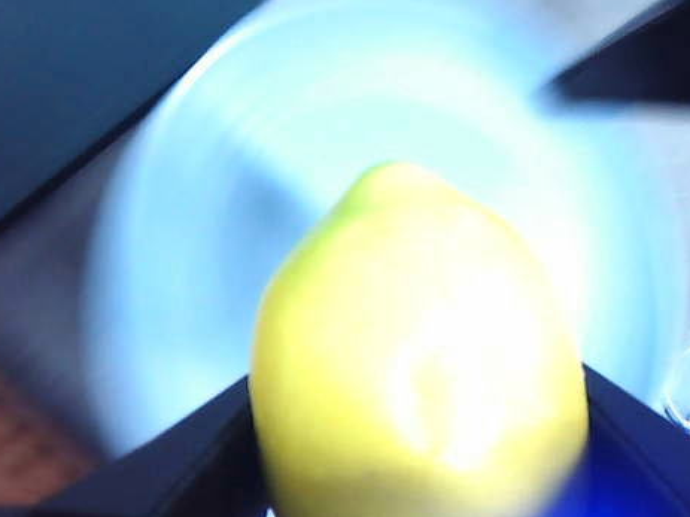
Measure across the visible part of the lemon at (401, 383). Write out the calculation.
Real size: about 4.9 cm
Opposite edges: (254, 414), (574, 347)
Size in the image = sqrt((574 - 254)^2 + (414 - 347)^2) = 327 px
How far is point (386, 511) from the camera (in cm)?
8.8
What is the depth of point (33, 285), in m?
0.285
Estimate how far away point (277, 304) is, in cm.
10.1
